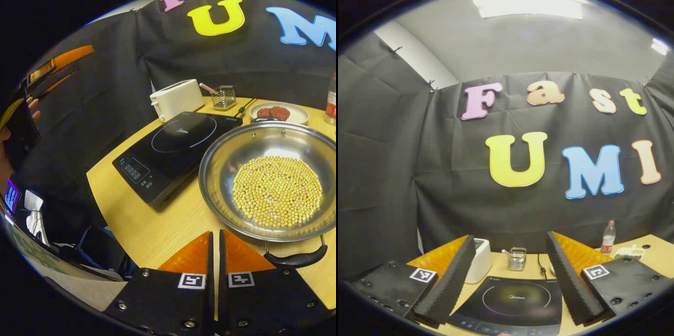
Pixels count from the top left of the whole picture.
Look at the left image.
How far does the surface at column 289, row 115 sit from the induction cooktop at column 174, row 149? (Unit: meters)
About 0.413m.
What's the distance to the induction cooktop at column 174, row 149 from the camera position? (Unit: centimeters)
36.9cm from the camera.
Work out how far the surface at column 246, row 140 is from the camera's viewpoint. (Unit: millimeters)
283mm or so.
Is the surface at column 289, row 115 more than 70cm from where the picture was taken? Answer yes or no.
no
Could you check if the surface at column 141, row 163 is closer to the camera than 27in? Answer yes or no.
yes
